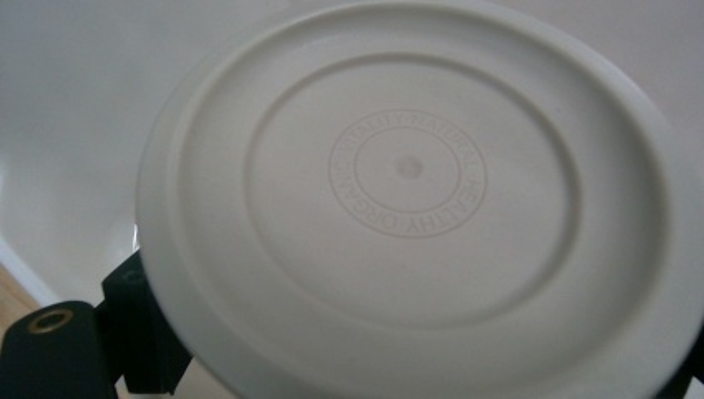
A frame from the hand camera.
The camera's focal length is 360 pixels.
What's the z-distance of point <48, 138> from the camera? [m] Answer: 0.170
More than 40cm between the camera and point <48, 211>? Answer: No.
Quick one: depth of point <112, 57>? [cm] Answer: 19.6
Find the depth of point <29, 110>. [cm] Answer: 17.8
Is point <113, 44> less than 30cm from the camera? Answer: Yes.
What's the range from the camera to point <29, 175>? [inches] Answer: 6.3
